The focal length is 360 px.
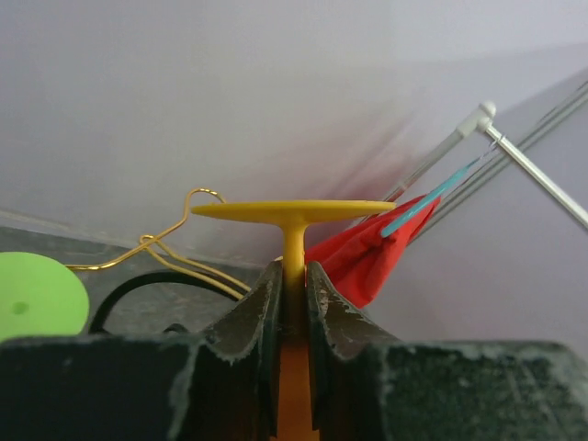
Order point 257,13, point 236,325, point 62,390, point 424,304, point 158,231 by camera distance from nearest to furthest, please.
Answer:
point 62,390
point 236,325
point 257,13
point 158,231
point 424,304

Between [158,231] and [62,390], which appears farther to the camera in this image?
[158,231]

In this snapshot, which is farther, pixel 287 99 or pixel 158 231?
pixel 158 231

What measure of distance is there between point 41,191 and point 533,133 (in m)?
1.03

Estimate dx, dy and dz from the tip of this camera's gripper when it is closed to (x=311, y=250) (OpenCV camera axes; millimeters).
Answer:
(24, 36, 499)

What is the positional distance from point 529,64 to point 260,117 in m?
0.55

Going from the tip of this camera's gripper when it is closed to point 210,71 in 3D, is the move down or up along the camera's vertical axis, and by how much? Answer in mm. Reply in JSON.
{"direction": "up", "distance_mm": 209}

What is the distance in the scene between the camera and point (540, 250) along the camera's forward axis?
0.84 meters

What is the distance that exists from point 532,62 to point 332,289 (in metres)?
0.79

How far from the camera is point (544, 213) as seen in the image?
855 mm

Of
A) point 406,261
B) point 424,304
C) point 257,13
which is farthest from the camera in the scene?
point 406,261

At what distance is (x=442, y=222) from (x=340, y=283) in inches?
21.84

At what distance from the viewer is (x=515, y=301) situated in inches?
33.71

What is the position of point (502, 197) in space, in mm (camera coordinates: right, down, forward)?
(525, -59, 924)

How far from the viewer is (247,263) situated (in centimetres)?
80.4

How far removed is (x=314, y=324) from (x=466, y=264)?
974 millimetres

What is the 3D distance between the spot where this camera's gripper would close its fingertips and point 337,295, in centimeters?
4.6

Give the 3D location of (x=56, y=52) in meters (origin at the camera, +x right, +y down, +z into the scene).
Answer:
(-0.264, -0.181, 0.385)

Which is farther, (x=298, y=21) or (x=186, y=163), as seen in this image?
(x=186, y=163)

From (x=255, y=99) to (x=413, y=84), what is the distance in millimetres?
275

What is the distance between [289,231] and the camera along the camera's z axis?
12.9 centimetres

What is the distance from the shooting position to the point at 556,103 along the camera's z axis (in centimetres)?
84.1

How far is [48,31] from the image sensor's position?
37.0 centimetres

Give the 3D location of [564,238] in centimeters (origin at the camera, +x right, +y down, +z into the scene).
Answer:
(61.2, 4.3, 81.9)

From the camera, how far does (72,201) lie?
523mm

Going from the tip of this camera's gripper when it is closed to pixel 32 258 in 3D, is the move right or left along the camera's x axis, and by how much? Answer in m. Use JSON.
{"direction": "left", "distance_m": 0.172}

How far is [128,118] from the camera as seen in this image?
464 millimetres
